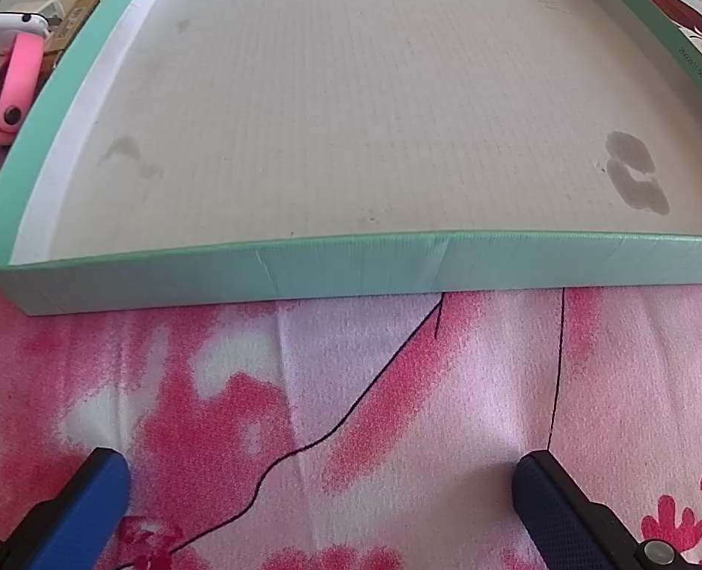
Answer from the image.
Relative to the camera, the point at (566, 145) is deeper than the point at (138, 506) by 0.061 m.
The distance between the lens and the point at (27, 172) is 0.125 m.
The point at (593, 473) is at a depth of 0.100 m.
